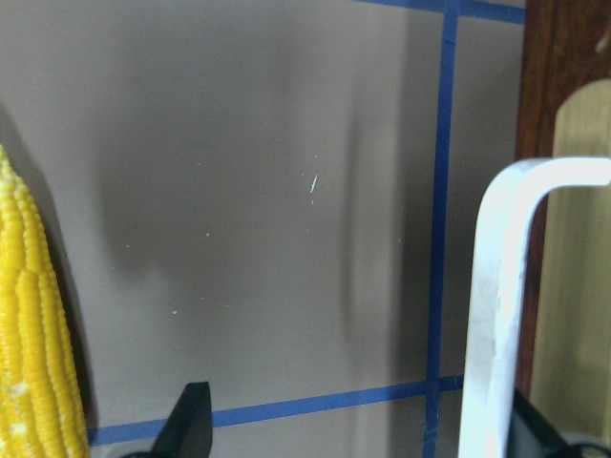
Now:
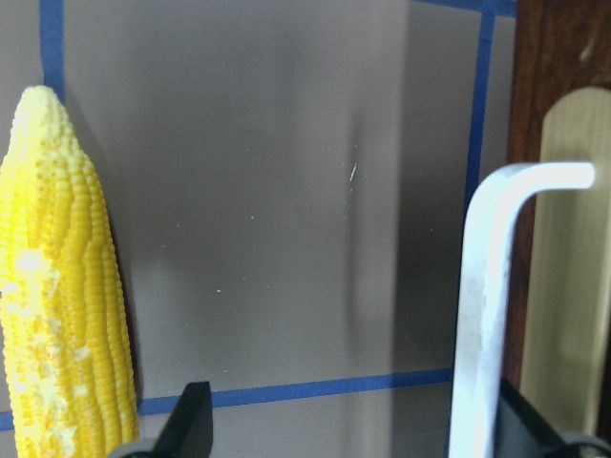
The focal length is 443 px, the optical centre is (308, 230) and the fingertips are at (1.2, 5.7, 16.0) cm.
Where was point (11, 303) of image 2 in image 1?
out of view
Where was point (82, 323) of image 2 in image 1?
[17, 358]
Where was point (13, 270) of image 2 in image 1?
out of view
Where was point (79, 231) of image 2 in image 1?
[10, 260]
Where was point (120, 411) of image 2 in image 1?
[67, 447]
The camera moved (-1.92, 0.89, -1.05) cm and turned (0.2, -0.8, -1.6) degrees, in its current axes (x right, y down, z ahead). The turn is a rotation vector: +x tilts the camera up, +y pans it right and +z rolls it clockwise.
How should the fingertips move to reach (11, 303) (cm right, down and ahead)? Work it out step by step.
Same point in image 1: out of view, so can't triangulate
Depth ≈ 18.2 cm
Right of the camera = (x − centre x) × depth / focal length = (11 − 308) × 18.2 / 443 = -12.2 cm
Down from the camera = (y − centre y) × depth / focal length = (303 − 230) × 18.2 / 443 = 3.0 cm
Offset = (right, down, depth) − fingertips = (-12.2, 3.0, 18.2) − (1.2, 5.7, 16.0) = (-13.4, -2.7, 2.2) cm
Between the fingers? no
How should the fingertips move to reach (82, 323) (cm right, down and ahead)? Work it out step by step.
Same point in image 1: (17, 358)
Lens distortion: small
With the camera's turn undone = (17, 358) rotated by (-0.2, 0.8, 1.6) degrees = (22, 350)
Parallax in x = 22 − 82 = -60 px
Pixels from centre = 22 − 308 = -286 px
Depth = (focal length × move right − pixels from centre × move ahead) / parallax = (443 × (-1.92) − (-286) × (-1.05)) / (-60) = (-850.56 − 300.3) / (-60) = -1150.86 / (-60) = 19.2 cm
Right of the camera = (x − centre x) × depth / focal length = (82 − 308) × 19.2 / 443 = -9.8 cm
Down from the camera = (y − centre y) × depth / focal length = (323 − 230) × 19.2 / 443 = 4.0 cm
Offset = (right, down, depth) − fingertips = (-9.8, 4.0, 19.2) − (1.2, 5.7, 16.0) = (-11.0, -1.7, 3.2) cm
Between the fingers? no
